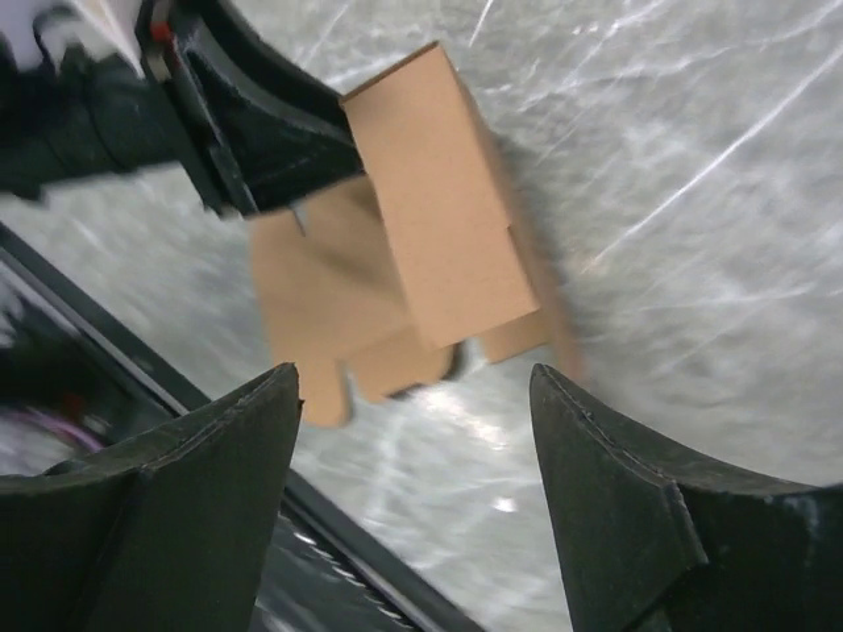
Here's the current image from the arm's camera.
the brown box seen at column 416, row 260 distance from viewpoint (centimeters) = 24.5
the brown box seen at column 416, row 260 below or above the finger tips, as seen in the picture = above
